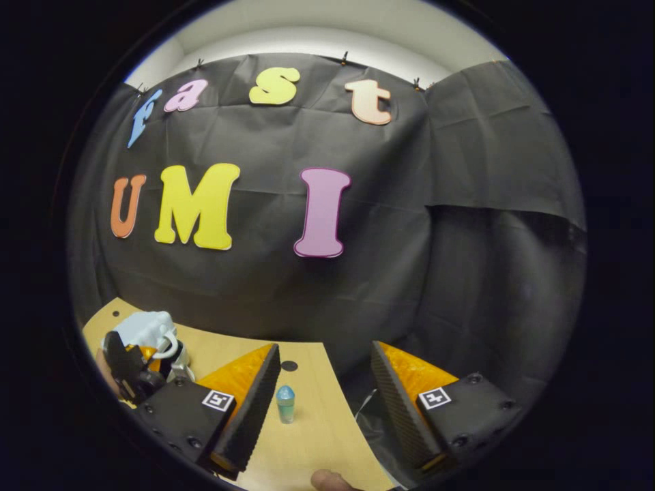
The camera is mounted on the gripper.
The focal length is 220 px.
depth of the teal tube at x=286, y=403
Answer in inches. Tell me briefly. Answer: 11.4 inches from the camera.
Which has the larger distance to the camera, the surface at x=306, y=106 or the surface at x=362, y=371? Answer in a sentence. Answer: The surface at x=362, y=371 lies farther out.
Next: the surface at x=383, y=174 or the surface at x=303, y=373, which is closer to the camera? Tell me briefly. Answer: Closer: the surface at x=303, y=373
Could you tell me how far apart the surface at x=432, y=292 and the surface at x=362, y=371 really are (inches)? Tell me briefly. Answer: Looks like 18.7 inches.
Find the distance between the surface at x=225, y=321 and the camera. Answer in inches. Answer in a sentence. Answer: It's 25.4 inches away.
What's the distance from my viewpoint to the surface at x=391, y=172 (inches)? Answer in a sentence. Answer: The depth is 28.4 inches.
